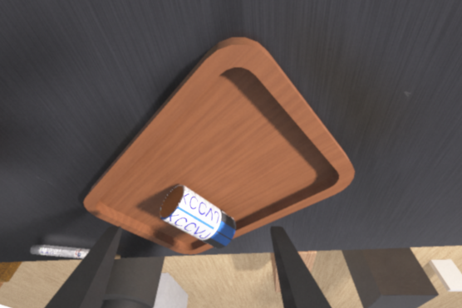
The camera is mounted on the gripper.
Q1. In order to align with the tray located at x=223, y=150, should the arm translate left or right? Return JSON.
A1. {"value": "right"}

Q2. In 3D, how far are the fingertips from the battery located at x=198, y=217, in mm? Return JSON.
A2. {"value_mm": 10}

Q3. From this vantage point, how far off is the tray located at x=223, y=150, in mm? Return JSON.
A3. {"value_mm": 124}

